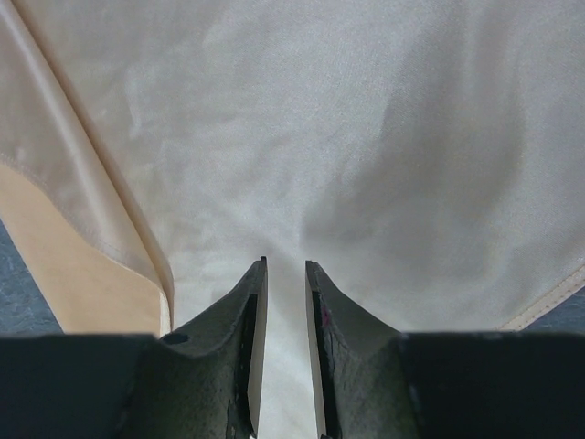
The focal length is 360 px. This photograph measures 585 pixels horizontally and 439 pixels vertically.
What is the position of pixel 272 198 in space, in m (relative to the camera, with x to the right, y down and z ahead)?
(-0.009, -0.010, 0.171)

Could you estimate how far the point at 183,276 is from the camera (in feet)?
0.671

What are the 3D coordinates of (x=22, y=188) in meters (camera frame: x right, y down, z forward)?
(-0.172, -0.020, 0.227)

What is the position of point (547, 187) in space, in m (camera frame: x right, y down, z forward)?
(0.097, -0.013, 0.133)

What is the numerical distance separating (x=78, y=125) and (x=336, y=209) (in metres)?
0.151

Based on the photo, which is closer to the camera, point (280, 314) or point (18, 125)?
point (280, 314)

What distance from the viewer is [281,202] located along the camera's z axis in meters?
0.171

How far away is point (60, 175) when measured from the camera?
0.212m

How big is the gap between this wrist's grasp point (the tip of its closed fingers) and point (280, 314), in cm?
5.1

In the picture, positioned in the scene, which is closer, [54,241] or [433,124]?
[433,124]

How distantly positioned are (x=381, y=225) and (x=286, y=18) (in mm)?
95

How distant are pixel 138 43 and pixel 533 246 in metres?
0.197

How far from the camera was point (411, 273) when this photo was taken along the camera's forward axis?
0.525 feet

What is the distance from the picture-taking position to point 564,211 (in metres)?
0.133

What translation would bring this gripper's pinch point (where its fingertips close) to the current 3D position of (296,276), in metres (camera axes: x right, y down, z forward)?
(0.005, 0.007, 0.031)

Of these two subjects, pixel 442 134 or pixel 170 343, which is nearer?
pixel 170 343

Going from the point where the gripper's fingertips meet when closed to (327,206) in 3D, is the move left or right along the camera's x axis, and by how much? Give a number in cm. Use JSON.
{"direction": "right", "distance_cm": 1.9}

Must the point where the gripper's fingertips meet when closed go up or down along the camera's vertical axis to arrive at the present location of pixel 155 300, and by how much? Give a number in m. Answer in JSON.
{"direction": "down", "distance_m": 0.028}

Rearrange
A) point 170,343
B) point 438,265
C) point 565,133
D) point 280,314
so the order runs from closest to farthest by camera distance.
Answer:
point 170,343, point 565,133, point 438,265, point 280,314

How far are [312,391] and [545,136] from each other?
166 millimetres

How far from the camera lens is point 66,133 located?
0.201 meters

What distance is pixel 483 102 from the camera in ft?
0.432

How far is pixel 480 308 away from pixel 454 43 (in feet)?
0.356

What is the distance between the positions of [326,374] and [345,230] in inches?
3.24

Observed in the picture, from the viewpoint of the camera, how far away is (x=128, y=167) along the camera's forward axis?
0.637ft

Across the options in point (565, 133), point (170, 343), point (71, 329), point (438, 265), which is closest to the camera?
point (170, 343)

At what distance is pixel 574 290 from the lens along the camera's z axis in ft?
0.460
